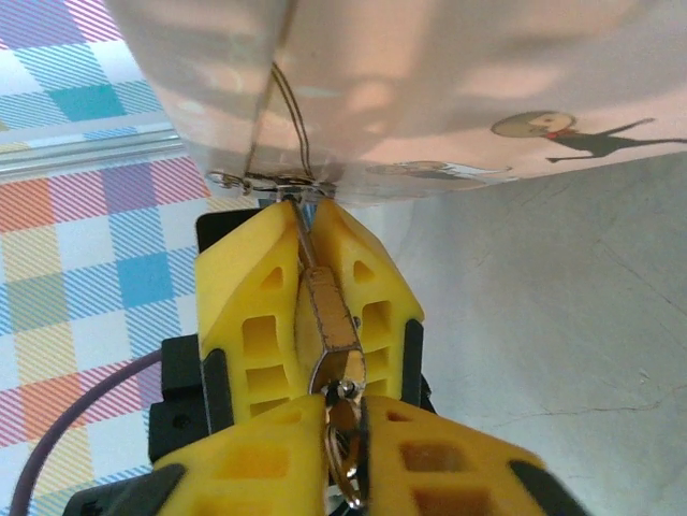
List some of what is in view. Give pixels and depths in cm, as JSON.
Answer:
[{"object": "brass padlock", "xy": [331, 323], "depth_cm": 8.9}, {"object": "key", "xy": [346, 473], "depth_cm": 8.1}]

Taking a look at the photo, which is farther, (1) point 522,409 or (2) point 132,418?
(2) point 132,418

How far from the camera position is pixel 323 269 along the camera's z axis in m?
0.10

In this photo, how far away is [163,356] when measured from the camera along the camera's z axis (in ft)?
0.51

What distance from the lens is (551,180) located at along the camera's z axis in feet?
0.55

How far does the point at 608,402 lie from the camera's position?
16.2cm

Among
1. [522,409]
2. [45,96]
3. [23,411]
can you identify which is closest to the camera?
[522,409]

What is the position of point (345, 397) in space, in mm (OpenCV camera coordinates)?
(1, 29, 89)

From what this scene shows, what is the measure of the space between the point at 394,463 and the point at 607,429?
0.479ft

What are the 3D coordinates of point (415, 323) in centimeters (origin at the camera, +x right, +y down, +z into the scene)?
(2.1, 1.7, 11.5)

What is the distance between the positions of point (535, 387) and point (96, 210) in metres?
0.78

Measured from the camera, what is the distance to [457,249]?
0.816 ft

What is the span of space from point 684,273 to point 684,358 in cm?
2.7

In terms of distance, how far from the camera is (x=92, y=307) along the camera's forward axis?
2.372 feet

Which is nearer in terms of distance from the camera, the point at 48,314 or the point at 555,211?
the point at 555,211

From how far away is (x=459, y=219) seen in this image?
240 mm

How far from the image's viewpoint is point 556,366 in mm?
187

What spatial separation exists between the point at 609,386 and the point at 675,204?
7.5 centimetres
